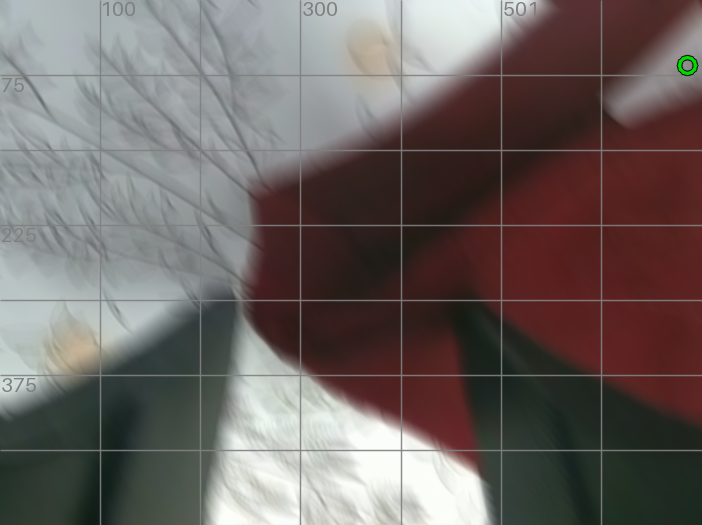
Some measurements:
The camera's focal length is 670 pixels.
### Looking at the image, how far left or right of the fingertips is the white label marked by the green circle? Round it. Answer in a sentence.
The left/right displacement of the white label marked by the green circle relative to the tool tip is 8 cm right.

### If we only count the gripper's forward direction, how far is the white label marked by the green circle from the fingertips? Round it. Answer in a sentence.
The remaining forward travel before the fingers are even with the white label marked by the green circle is 4 cm.

